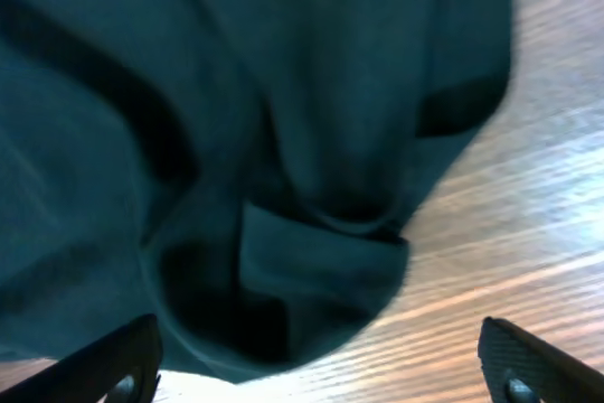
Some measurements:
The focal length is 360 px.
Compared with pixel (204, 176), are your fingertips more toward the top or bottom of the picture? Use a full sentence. The fingertips are closer to the bottom edge than pixel (204, 176).
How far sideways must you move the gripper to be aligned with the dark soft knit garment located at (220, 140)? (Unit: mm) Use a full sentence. To line the gripper up with the dark soft knit garment located at (220, 140), it needs to move 38 millimeters to the left.
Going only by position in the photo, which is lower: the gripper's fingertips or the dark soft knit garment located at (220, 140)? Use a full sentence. The gripper's fingertips are lower in the photo.
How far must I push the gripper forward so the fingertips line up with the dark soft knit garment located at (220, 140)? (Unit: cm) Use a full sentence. The fingertips would draw even with the dark soft knit garment located at (220, 140) after a forward move of 5.2 centimeters.
